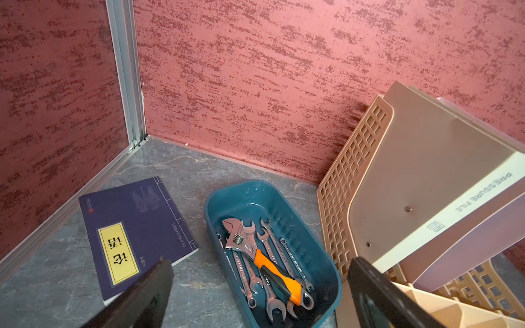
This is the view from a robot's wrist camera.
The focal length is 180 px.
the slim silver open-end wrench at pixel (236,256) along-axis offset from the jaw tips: 16.4 cm.
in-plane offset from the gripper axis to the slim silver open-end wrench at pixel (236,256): 4.5 cm left / 20.7 cm down.
